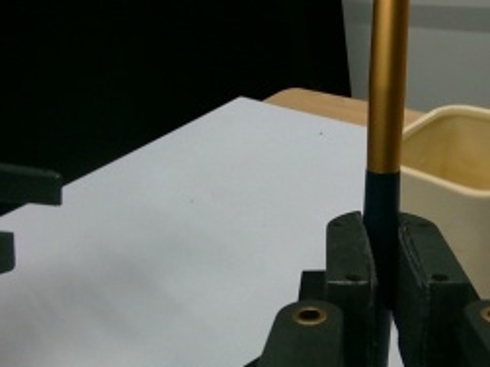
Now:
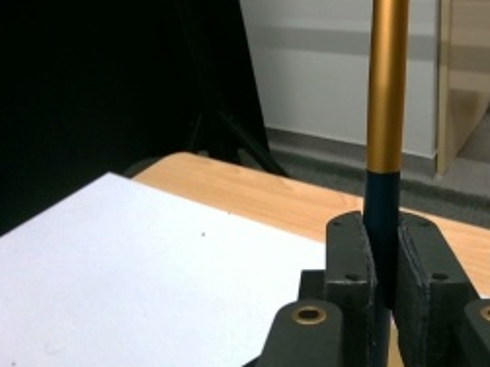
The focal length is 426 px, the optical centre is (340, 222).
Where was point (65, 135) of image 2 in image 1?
[184, 91]
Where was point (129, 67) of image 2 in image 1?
[239, 34]
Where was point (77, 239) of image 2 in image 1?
[223, 136]
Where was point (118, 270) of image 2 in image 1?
[257, 153]
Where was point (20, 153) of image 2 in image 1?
[150, 102]
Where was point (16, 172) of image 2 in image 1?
[146, 119]
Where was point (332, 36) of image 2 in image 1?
[420, 10]
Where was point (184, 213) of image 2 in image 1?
[304, 121]
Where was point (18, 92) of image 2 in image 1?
[153, 51]
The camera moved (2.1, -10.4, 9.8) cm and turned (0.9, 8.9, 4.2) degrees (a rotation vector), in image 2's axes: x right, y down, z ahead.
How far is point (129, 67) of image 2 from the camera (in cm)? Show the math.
Match in image 1: (239, 34)
Lens distortion: small
Without the rotation = (239, 34) rotated by (-0.9, -8.9, -4.2) degrees = (153, 43)
Parallax in x = 153 - 129 = 24 px
Pixels from centre = 153 - 340 = -187 px
Depth = (focal length * move right - pixels from centre * move ahead) / parallax = (426 * 2.1 - (-187) * 9.8) / 24 = (894.6 - (-1832.6)) / 24 = 2727.2 / 24 = 113.6 cm
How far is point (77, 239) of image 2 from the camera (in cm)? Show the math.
Match in image 1: (223, 136)
Lens distortion: small
Without the rotation = (223, 136) rotated by (-0.9, -8.9, -4.2) degrees = (142, 150)
Parallax in y = 150 - 239 = -89 px
Pixels from centre = 150 - 222 = -72 px
Depth = (focal length * move down - pixels from centre * move ahead) / parallax = (426 * (-10.4) - (-72) * 9.8) / (-89) = (-4430.4 - (-705.6)) / (-89) = -3724.8 / (-89) = 41.9 cm
